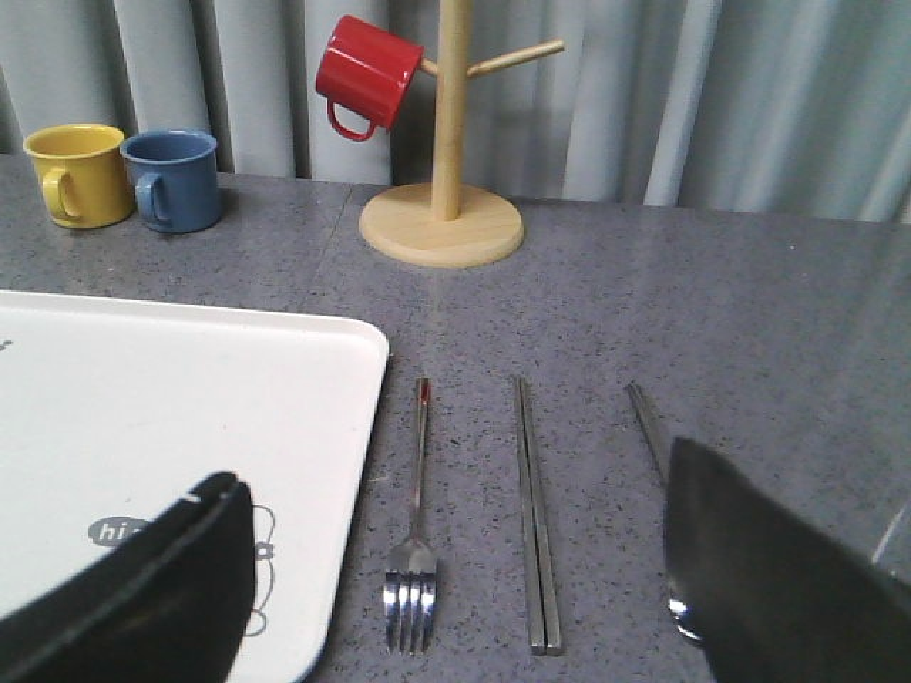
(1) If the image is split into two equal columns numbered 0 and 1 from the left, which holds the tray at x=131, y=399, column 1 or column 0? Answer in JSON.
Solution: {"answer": "column 0"}
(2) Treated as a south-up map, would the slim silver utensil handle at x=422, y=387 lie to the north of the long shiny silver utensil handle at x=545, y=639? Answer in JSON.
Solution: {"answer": "no"}
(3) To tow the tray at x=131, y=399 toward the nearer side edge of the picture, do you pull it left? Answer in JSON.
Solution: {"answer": "yes"}
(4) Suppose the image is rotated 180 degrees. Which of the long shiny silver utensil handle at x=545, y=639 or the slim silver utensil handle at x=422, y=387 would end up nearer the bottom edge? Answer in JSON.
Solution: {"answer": "the slim silver utensil handle"}
